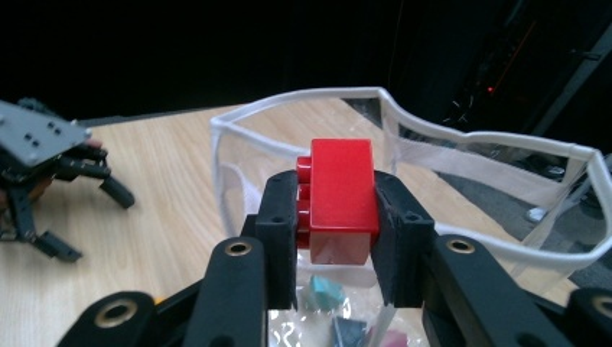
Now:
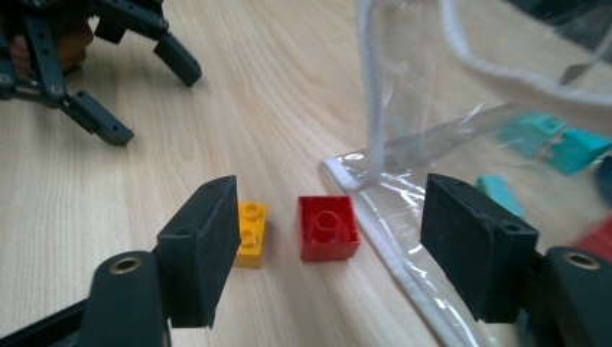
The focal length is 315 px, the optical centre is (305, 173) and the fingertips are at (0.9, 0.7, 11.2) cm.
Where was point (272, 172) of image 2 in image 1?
[183, 272]
